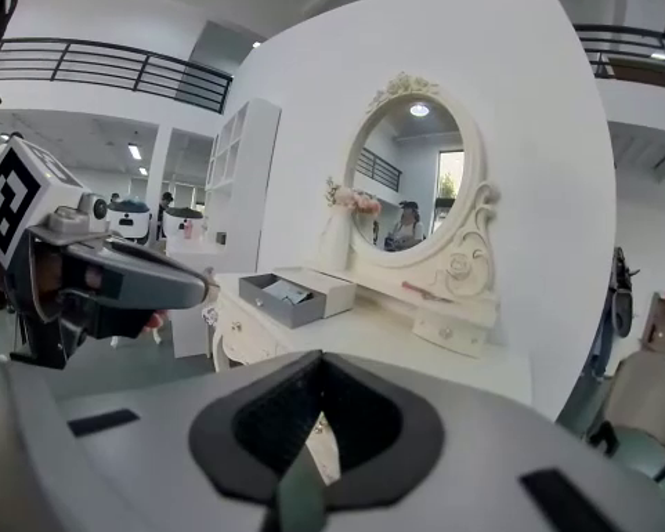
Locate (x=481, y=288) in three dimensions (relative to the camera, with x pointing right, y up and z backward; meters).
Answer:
(0.388, -0.061, -0.479)

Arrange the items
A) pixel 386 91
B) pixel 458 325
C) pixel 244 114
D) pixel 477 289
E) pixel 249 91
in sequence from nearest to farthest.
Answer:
pixel 458 325
pixel 477 289
pixel 386 91
pixel 244 114
pixel 249 91

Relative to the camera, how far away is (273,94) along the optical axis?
144.4 cm

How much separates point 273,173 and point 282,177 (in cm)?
16.6

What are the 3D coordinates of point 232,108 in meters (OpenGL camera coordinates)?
(-1.435, 2.270, -2.374)

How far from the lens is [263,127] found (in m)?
1.270

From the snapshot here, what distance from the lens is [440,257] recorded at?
0.566 m

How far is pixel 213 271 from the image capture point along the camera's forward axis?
126.6 cm

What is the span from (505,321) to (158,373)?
174.2cm

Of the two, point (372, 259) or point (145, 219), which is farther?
point (145, 219)

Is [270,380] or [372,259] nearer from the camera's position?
[270,380]

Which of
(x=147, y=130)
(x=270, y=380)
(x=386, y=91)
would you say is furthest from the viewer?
(x=147, y=130)

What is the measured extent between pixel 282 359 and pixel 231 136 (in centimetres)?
182.6

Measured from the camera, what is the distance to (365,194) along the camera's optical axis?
2.636ft

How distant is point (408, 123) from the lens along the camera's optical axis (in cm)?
64.4

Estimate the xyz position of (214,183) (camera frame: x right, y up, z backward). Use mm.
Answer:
(-1059, 742, -1645)

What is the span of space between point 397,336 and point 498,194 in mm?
454

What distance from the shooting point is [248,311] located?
1.755ft

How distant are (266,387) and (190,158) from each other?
4.198 meters

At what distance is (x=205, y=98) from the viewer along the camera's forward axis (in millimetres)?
2547

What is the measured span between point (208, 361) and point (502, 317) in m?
1.666

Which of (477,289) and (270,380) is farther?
(477,289)

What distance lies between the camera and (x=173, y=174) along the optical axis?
2.822 m
